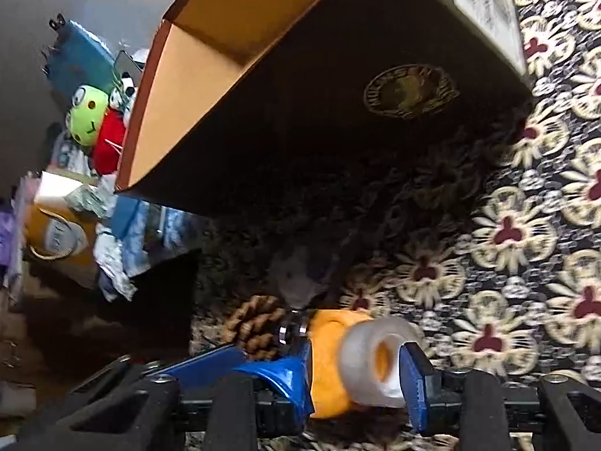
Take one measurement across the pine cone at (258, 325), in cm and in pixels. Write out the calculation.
Physical size ≈ 3.3 cm
Endpoints: (226, 318), (277, 330)
Size in pixels = √((277 - 226)² + (330 - 318)²) = 52 px
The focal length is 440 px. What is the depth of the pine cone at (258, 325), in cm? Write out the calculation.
Depth = focal length · physical size / size in pixels = 440 · 3.3 / 52 = 27.9 cm
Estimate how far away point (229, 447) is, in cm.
6.4
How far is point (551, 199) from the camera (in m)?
0.183
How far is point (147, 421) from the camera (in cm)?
6.9
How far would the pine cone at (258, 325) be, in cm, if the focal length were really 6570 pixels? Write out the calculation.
Depth = focal length · physical size / size in pixels = 6570 · 3.3 / 52 = 416.9 cm
